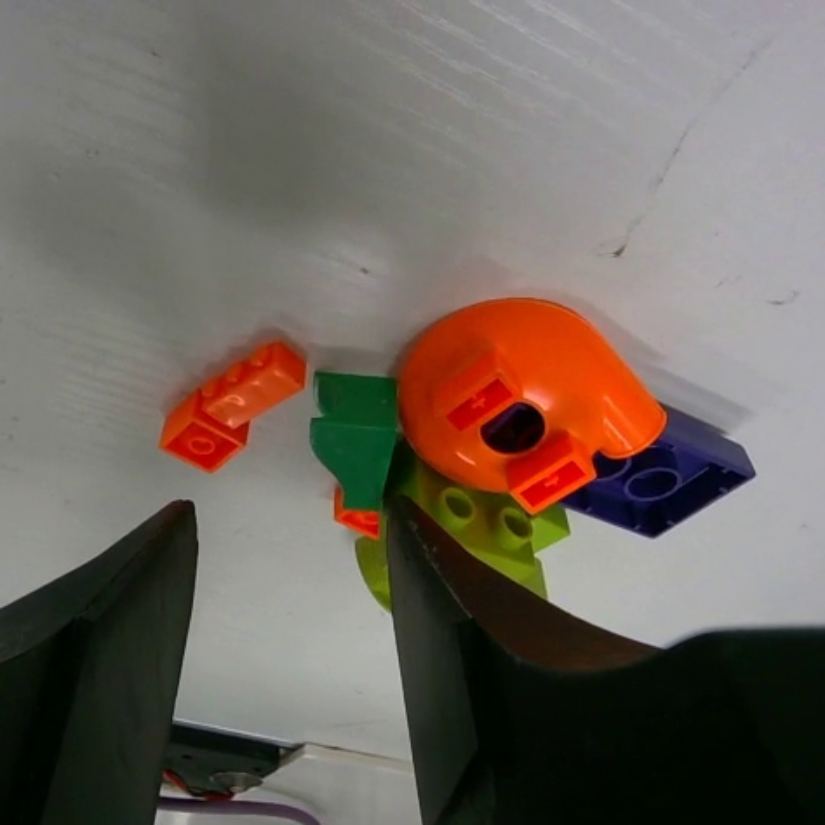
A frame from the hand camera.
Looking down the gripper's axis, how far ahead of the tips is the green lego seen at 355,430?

12 millimeters

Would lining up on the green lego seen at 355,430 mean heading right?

yes

